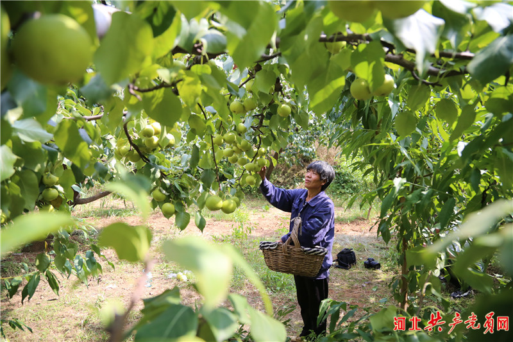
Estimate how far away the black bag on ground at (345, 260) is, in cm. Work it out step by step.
Endpoints: (345, 247), (345, 269)
Real size ~ 25.6 cm
Size in pixels = 269 - 247 = 22 px
Focal length ~ 340 px
Distance = focal length * real size / size in pixels = 340 * 25.6 / 22 = 395.6 cm
